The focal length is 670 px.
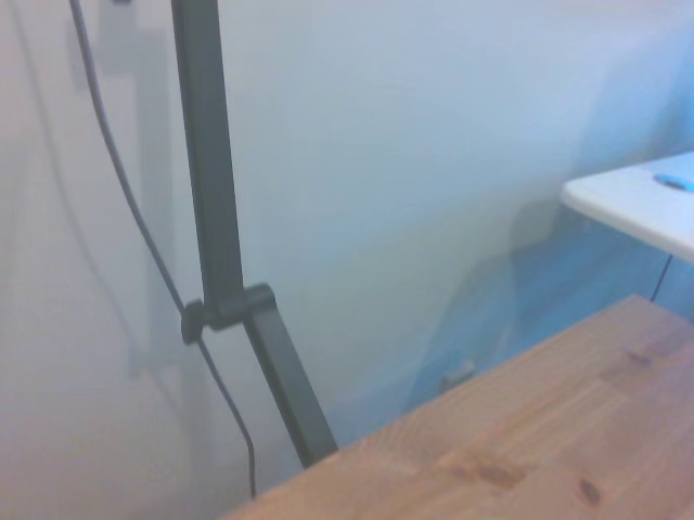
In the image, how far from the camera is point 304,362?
86.7 cm

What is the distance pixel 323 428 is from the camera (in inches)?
20.40

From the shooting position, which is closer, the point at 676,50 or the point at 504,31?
the point at 504,31

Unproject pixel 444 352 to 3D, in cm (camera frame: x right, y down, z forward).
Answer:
(16.6, 15.0, 111.9)

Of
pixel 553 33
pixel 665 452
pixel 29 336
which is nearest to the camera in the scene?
pixel 665 452

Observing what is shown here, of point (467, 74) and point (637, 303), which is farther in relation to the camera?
point (467, 74)

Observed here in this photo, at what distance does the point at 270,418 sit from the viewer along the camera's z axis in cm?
88.1

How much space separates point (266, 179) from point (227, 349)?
0.683ft

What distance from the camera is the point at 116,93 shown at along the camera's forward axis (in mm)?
535

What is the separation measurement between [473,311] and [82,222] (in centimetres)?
70.7

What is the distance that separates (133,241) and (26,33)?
0.203m

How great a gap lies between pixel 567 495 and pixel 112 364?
0.444 m

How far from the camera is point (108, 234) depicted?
1.948 feet

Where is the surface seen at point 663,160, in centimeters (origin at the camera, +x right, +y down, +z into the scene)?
(50.8, -16.5, 107.7)

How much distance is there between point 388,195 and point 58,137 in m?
0.409

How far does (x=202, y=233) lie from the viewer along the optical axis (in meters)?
0.487

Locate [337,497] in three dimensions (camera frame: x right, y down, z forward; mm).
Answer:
(-4, 142, 404)

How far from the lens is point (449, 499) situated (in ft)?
1.363

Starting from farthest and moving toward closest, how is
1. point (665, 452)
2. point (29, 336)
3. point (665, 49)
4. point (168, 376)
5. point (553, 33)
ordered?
1. point (665, 49)
2. point (553, 33)
3. point (168, 376)
4. point (29, 336)
5. point (665, 452)

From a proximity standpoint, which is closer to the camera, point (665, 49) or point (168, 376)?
point (168, 376)

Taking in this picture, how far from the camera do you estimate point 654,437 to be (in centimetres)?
49.8

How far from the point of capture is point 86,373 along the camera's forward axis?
2.134ft

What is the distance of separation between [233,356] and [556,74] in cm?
59.1
